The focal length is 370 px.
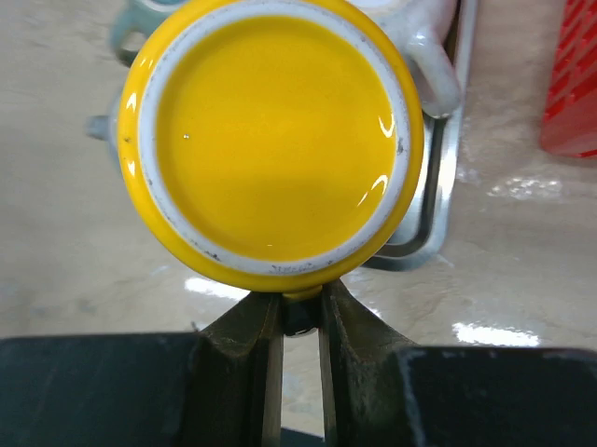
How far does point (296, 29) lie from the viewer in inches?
3.43

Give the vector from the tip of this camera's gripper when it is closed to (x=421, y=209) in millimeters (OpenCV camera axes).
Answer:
(89, -33, 131)

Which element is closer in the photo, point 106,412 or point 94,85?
point 106,412

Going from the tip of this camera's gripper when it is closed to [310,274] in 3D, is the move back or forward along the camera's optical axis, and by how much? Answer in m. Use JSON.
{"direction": "back", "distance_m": 0.050}

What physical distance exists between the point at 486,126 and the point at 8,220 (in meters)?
0.46

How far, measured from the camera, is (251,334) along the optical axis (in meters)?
0.08

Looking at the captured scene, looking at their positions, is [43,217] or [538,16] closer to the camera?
[538,16]

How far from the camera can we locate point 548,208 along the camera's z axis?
261 millimetres

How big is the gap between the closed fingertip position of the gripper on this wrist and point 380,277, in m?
0.15

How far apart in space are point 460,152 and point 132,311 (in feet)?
1.05

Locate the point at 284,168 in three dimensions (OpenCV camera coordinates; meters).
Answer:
(-0.005, -0.015, 0.092)

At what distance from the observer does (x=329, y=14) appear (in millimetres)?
87

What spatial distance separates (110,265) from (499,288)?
34.1 centimetres

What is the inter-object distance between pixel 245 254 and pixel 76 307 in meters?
0.35

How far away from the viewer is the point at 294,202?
94mm

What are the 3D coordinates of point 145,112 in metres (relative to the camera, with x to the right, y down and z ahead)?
(-0.036, -0.027, 0.083)

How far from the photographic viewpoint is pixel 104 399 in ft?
0.10

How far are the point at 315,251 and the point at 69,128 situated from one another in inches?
14.53

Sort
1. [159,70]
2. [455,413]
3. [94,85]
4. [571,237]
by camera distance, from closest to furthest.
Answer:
[455,413] → [159,70] → [571,237] → [94,85]

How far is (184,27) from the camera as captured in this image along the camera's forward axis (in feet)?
0.27

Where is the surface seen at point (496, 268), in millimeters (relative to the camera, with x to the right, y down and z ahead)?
(142, 29, 271)

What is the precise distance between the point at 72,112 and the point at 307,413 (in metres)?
0.36

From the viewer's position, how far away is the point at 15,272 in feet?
1.24

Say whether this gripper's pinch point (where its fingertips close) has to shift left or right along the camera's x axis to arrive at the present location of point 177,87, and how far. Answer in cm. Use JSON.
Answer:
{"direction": "left", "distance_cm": 2.8}

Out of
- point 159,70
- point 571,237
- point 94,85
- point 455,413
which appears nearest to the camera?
point 455,413

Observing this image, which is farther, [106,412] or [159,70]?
[159,70]

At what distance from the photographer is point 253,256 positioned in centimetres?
9.3
